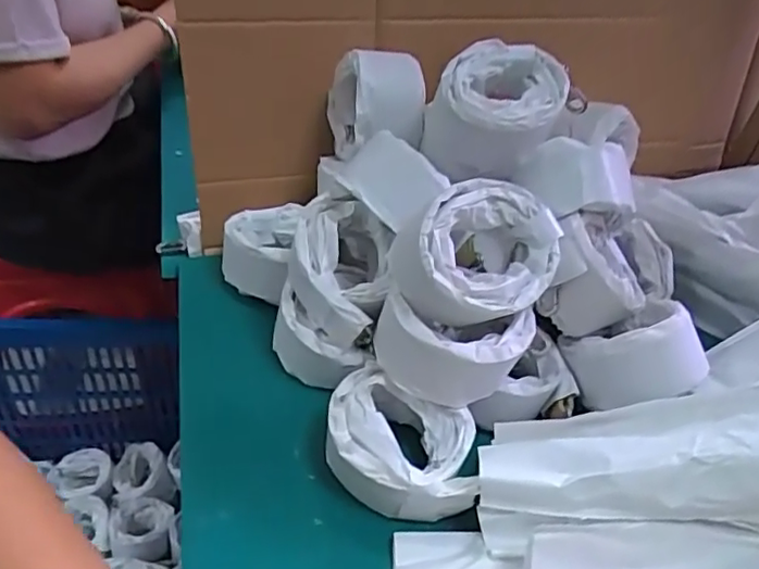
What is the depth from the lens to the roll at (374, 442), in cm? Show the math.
Edge pixels: (375, 363), (375, 511)
Physical span across the line of sight ≈ 9.7 cm
Apparent span = 511 - 363 = 148 px
Focal length ≈ 630 px
Distance = focal length × physical span / apparent span = 630 × 9.7 / 148 = 41.3 cm
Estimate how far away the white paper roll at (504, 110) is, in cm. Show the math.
Edge pixels: (425, 110), (562, 110)
Physical span across the line of sight ≈ 10.0 cm
Apparent span = 562 - 425 = 137 px
Distance = focal length × physical span / apparent span = 630 × 10.0 / 137 = 46.0 cm
